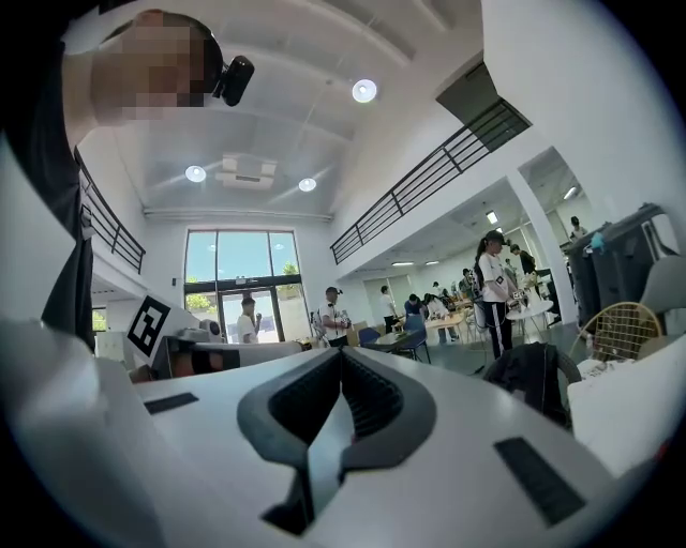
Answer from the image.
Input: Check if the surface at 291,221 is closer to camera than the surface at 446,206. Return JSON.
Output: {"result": false}
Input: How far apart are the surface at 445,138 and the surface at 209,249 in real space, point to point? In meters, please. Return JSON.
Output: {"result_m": 6.69}
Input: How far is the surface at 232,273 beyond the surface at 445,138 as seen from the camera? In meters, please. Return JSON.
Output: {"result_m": 1.93}
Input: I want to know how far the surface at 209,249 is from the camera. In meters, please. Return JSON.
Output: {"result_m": 4.07}
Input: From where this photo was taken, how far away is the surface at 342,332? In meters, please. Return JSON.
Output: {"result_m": 2.35}
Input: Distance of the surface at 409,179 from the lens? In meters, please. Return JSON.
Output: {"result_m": 3.20}
